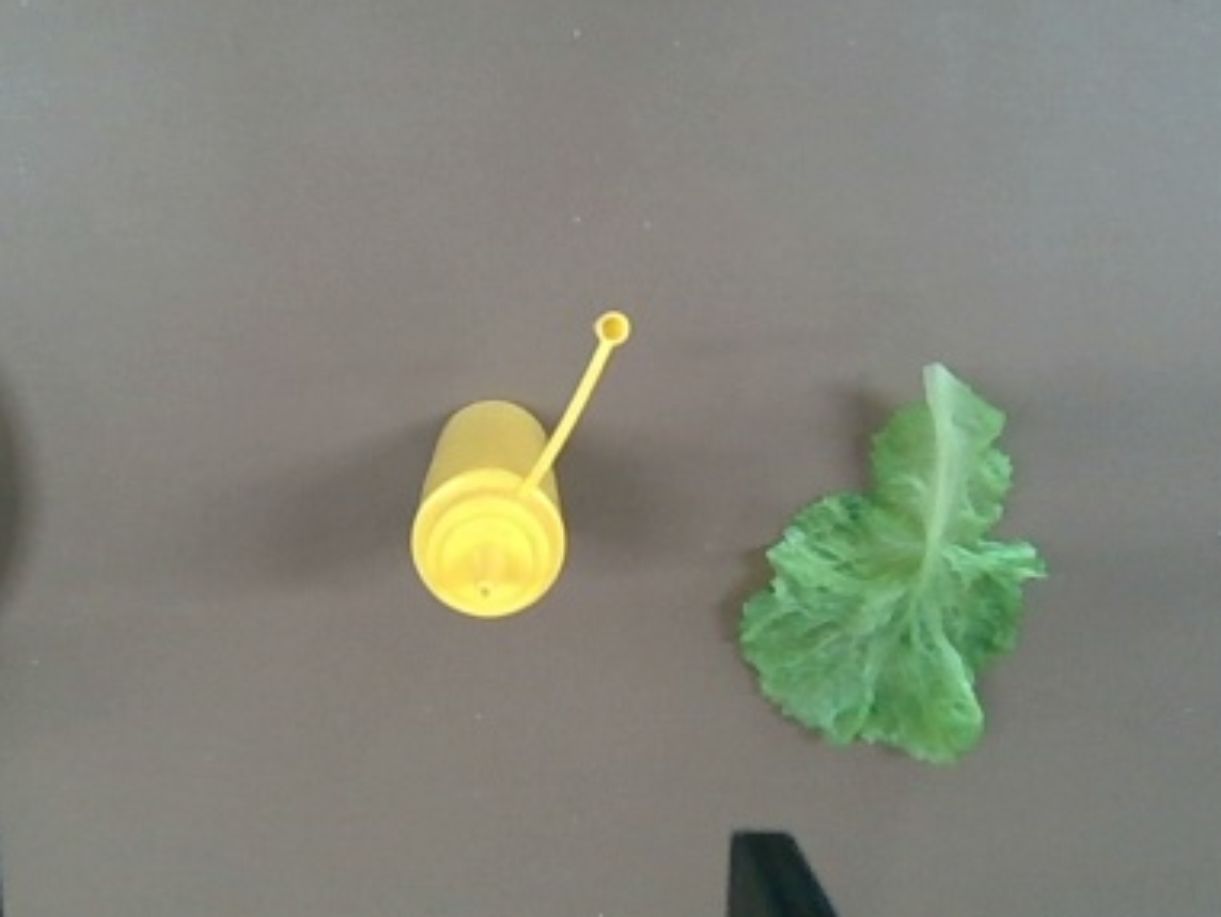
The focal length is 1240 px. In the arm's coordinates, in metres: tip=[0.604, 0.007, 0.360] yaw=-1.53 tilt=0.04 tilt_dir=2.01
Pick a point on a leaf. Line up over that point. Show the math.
Leaf: at (898, 578)
Going straight down, the gripper lands at: (443, 502)
Offset right in the image ≈ 0.182 m
Offset up in the image ≈ -0.058 m
Image right, in the arm's axes = (cos(yaw), sin(yaw)) = (cos(-1.53), sin(-1.53)) = (0.041, -0.999)
Image up, in the arm's axes = (-sin(yaw), cos(yaw)) = (0.999, 0.041)
Move = offset right × image right + offset up × image up = 0.182 × (0.041, -0.999) + (-0.058) × (0.999, 0.041) = (-0.050, -0.184) m
Goal = tip + move = (0.604, 0.007) + (-0.050, -0.184) = (0.554, -0.177) m
Length of the move = √((-0.050)² + (-0.184)²) = 0.191 m
Lined up before the move (within 0.02 m)? 0.191 ≥ 0.02, so no
